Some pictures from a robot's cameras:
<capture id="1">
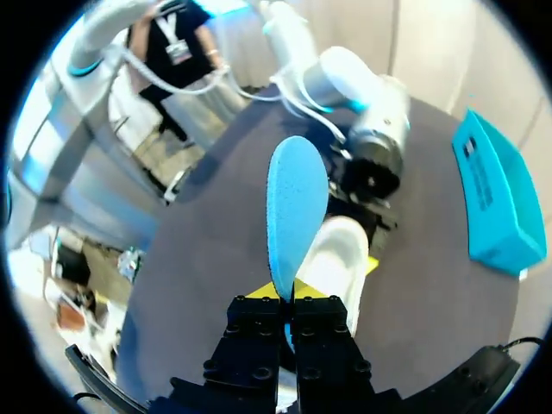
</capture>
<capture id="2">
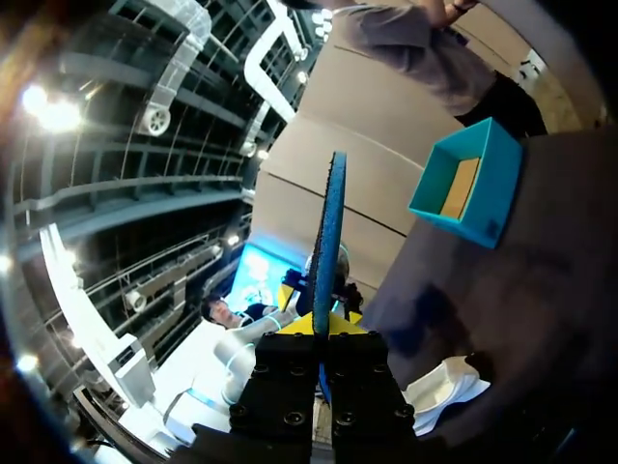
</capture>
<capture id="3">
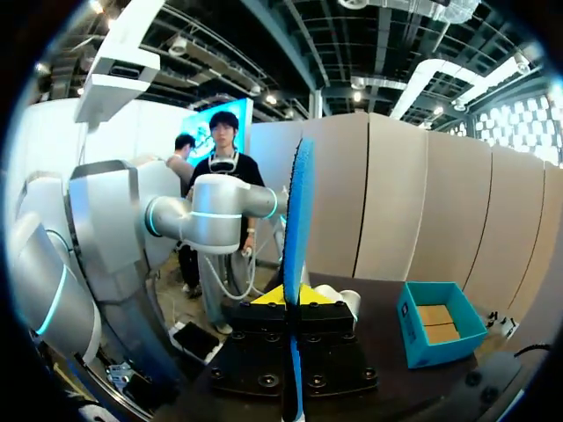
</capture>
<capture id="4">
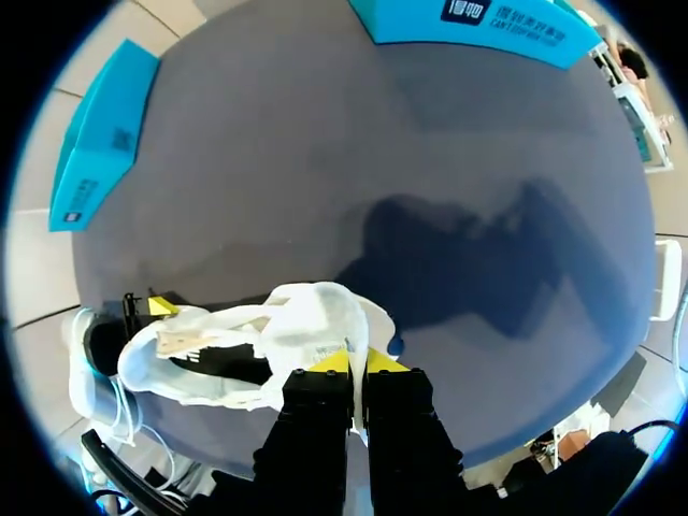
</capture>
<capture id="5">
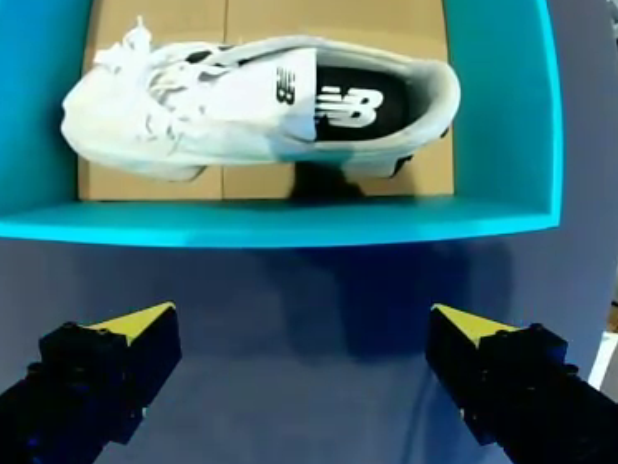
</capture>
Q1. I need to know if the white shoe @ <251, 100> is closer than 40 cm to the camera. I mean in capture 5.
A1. yes

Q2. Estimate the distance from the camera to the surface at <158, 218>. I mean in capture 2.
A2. 357.1 cm

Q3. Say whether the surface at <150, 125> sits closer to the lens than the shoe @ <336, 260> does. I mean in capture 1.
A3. no

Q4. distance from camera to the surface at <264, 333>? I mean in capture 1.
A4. 6.8 cm

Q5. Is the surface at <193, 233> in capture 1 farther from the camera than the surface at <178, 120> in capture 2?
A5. no

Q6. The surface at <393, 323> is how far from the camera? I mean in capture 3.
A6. 59.3 cm

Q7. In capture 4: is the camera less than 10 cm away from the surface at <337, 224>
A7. no

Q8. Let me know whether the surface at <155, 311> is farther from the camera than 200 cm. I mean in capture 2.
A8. yes

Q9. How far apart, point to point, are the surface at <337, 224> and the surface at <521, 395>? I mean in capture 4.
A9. 32.6 cm

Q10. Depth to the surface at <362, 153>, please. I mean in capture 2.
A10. 172.3 cm

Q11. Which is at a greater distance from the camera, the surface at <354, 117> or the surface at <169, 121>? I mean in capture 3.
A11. the surface at <169, 121>

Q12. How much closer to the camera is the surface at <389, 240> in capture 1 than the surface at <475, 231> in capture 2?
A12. 9.2 cm

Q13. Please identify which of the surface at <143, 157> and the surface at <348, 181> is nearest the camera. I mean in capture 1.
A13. the surface at <348, 181>

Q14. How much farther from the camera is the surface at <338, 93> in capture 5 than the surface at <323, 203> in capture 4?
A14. 3.6 cm

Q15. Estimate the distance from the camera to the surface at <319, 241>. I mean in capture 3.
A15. 189.8 cm

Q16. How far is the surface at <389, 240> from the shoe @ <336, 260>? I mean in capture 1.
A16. 16.1 cm

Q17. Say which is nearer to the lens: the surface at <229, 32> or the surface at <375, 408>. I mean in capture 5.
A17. the surface at <229, 32>

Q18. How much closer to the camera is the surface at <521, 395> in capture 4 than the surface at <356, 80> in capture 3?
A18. 371.4 cm

